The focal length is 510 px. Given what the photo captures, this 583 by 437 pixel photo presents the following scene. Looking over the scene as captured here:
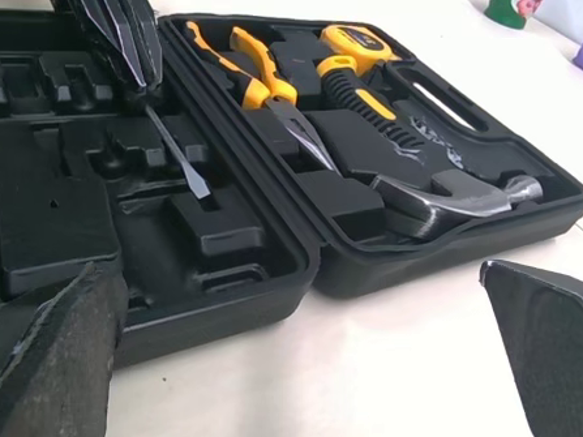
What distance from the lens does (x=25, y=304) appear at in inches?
2.85

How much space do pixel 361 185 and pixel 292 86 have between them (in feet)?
0.324

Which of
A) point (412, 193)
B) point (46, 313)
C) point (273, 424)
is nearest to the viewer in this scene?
point (46, 313)

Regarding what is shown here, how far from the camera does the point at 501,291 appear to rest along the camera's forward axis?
0.098 m

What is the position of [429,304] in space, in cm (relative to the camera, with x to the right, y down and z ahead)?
(6.2, 3.9, 23.2)

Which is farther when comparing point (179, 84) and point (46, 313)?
point (179, 84)

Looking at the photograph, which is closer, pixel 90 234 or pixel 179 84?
pixel 90 234

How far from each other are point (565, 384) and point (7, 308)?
0.082m

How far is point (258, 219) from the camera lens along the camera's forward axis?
0.214 meters

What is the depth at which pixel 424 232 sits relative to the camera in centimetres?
24.7

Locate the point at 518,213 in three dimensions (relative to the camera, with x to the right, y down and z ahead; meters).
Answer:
(0.115, -0.003, 0.264)

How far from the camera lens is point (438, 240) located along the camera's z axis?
21.9cm

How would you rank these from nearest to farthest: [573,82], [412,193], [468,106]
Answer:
[412,193] → [468,106] → [573,82]

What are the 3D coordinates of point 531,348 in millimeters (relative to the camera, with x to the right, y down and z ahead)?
(40, 22, 86)

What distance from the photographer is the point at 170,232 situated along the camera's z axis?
0.687 feet

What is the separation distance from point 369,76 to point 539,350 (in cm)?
29.5

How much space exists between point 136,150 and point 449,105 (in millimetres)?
228

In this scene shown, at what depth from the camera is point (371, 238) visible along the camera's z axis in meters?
0.236

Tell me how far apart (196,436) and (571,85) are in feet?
1.807

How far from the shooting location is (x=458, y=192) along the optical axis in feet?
0.868

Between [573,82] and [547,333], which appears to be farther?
[573,82]

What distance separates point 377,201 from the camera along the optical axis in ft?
0.789

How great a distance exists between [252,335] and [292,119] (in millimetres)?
132
